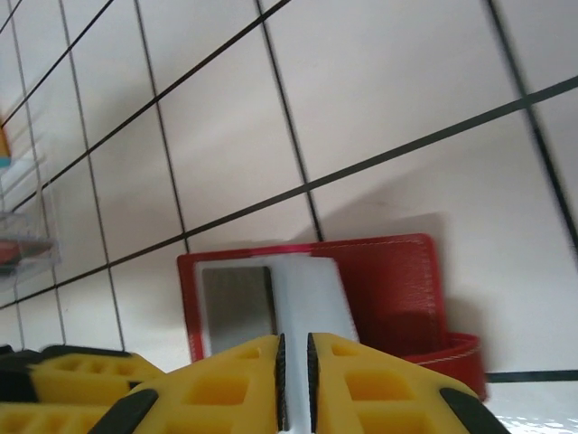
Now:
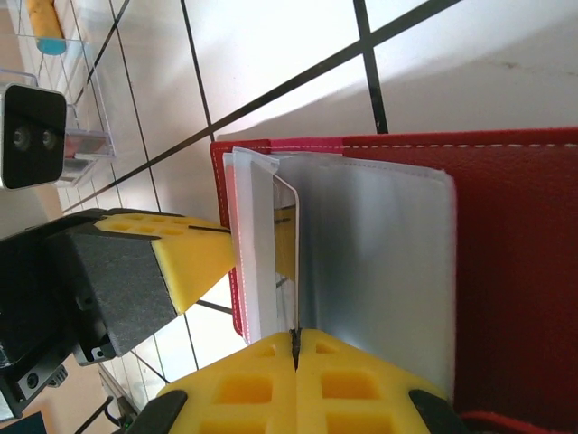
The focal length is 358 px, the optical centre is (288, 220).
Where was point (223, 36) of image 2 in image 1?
[202, 174]
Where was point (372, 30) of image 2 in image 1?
[311, 181]
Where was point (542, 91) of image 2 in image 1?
[397, 216]
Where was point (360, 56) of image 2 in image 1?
[304, 194]
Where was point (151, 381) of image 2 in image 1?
out of view
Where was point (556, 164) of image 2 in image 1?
[408, 249]
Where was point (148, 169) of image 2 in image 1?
[107, 271]
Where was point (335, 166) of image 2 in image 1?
[292, 257]
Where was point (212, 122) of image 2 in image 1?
[187, 230]
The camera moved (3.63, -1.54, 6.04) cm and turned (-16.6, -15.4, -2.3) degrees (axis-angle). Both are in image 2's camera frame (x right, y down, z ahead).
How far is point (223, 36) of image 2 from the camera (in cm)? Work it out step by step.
Same point in image 1: (202, 174)
Lens distortion: small
With the camera's turn undone = (202, 174) rotated by (16.6, 15.4, 2.3) degrees = (302, 62)
Disparity in x = 302 − 223 = 79 px
Pixels from centre = 302 − 288 = 14 px
Depth = (focal length × move right − pixels from centre × move ahead) ÷ disparity = (358 × 3.63 − 14 × 6.04) ÷ 79 = (1299.54 − 84.56) ÷ 79 = 1214.98 ÷ 79 = 15.4 cm
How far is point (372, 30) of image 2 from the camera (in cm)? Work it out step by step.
Same point in image 1: (311, 181)
Lens distortion: small
With the camera's turn undone = (311, 181) rotated by (16.6, 15.4, 2.3) degrees = (423, 66)
Disparity in x = 423 − 372 = 51 px
Pixels from centre = 423 − 288 = 135 px
Depth = (focal length × move right − pixels from centre × move ahead) ÷ disparity = (358 × 3.63 − 135 × 6.04) ÷ 51 = (1299.54 − 815.4) ÷ 51 = 484.14 ÷ 51 = 9.5 cm
